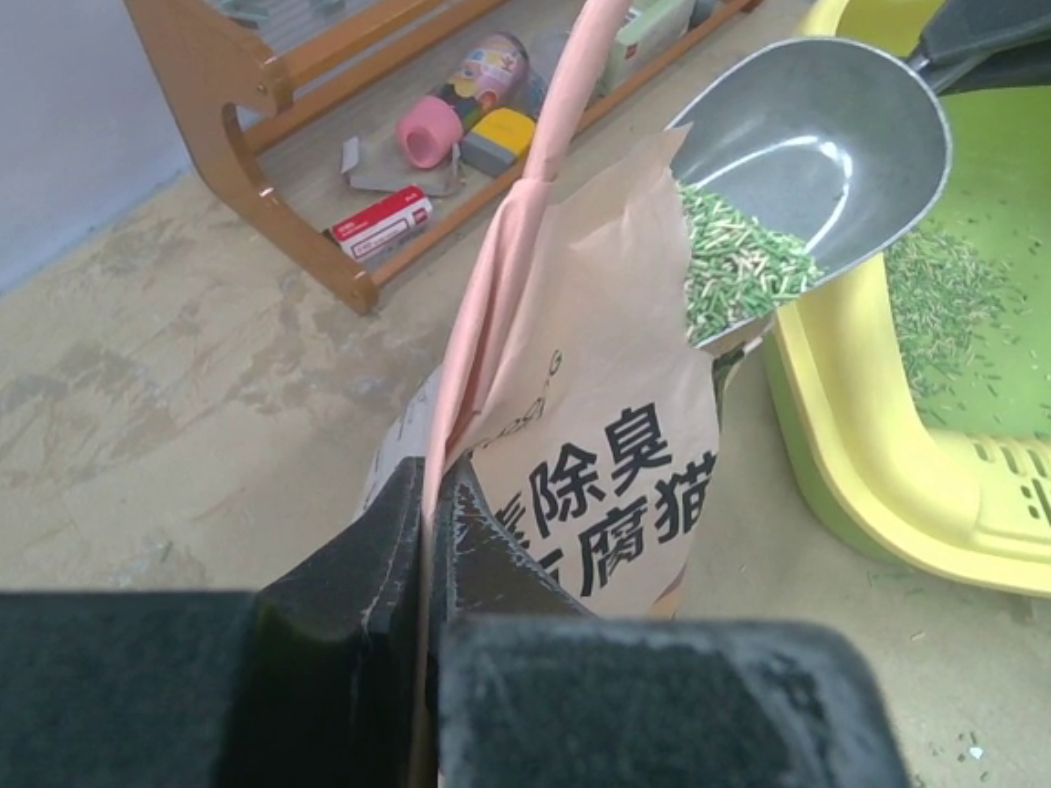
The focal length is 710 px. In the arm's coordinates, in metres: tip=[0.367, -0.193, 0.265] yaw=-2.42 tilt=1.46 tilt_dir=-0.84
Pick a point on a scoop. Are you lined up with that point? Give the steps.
Scoop: at (822, 135)
Spot straight below the gripper: (437, 475)
Gap right in the picture ≈ 0.135 m
Gap up in the picture ≈ 0.150 m
Picture right, in the arm's axes = (cos(yaw), sin(yaw)) = (cos(-2.42), sin(-2.42)) = (-0.751, -0.661)
Picture up, in the arm's axes = (-sin(yaw), cos(yaw)) = (0.661, -0.751)
Move = gap right × picture right + gap up × picture up = 0.135 × (-0.751, -0.661) + 0.150 × (0.661, -0.751) = (-0.002, -0.202) m
Target = tip + move = (0.367, -0.193) + (-0.002, -0.202) = (0.365, -0.395) m
Distance to move = √((-0.002)² + (-0.202)²) = 0.202 m
Lined up (within 0.02 m)? 0.202 ≥ 0.02, so no
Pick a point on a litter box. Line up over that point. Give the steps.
Litter box: at (935, 482)
Spot straight below the gripper: (437, 475)
Gap right in the picture ≈ 0.199 m
Gap up in the picture ≈ 0.064 m
Picture right, in the arm's axes = (cos(yaw), sin(yaw)) = (cos(-2.42), sin(-2.42)) = (-0.751, -0.661)
Picture up, in the arm's axes = (-sin(yaw), cos(yaw)) = (0.661, -0.751)
Move = gap right × picture right + gap up × picture up = 0.199 × (-0.751, -0.661) + 0.064 × (0.661, -0.751) = (-0.107, -0.180) m
Target = tip + move = (0.367, -0.193) + (-0.107, -0.180) = (0.260, -0.373) m
Distance to move = √((-0.107)² + (-0.180)²) = 0.209 m
Lined up already (within 0.02 m)? 0.209 ≥ 0.02, so no
